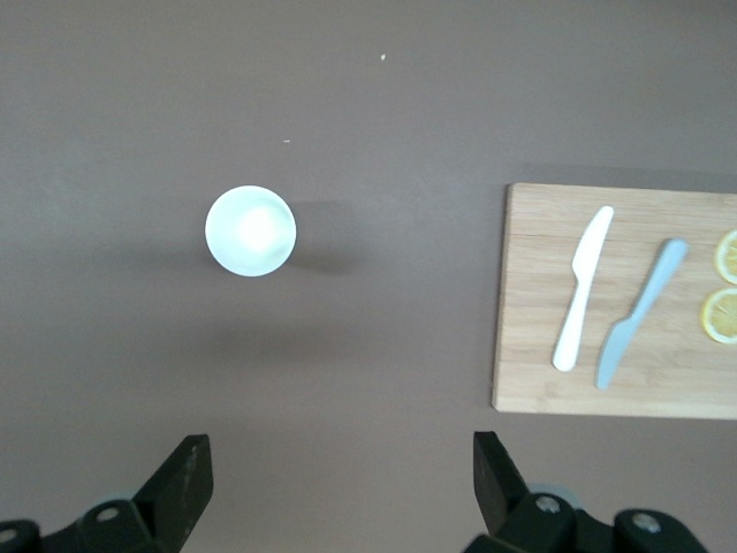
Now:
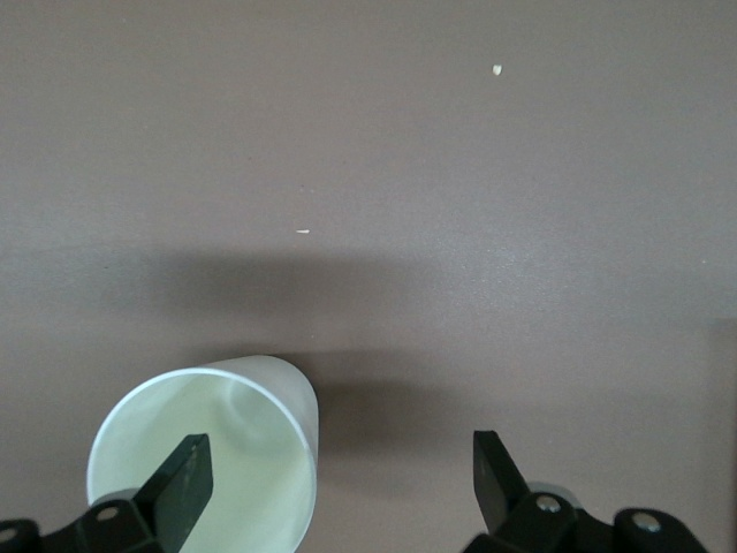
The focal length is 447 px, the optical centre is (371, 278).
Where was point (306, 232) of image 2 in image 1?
[288, 141]
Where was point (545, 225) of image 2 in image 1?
[408, 137]
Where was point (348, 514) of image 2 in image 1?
[313, 283]
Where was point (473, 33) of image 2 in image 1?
[371, 38]
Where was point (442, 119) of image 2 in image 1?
[356, 83]
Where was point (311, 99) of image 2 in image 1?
[289, 73]
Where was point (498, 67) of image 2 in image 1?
[383, 55]
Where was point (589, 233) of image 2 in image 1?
[430, 141]
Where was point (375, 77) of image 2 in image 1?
[322, 61]
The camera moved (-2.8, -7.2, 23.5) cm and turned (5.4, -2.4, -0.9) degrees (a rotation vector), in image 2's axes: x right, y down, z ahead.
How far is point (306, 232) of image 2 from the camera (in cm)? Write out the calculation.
Match in image 1: (288, 141)
Lens distortion: small
With the camera's turn undone = (288, 141) rotated by (-5.4, 2.4, 0.9) degrees = (311, 186)
Parallax in y = 186 − 232 = -46 px
Pixels from centre = 186 − 278 = -92 px
Depth = (focal length × move down − pixels from centre × move ahead) ÷ parallax = (447 × (-7.2) − (-92) × 23.5) ÷ (-46) = (-3218.4 − (-2162)) ÷ (-46) = -1056.4 ÷ (-46) = 23.0 cm
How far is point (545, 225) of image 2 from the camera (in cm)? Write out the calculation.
Match in image 1: (408, 137)
Lens distortion: small
With the camera's turn undone = (408, 137) rotated by (-5.4, 2.4, 0.9) degrees = (428, 182)
Parallax in x = 428 − 545 = -117 px
Pixels from centre = 428 − 371 = 57 px
Depth = (focal length × move right − pixels from centre × move ahead) ÷ parallax = (447 × (-2.8) − 57 × 23.5) ÷ (-117) = (-1251.6 − 1339.5) ÷ (-117) = -2591.1 ÷ (-117) = 22.1 cm
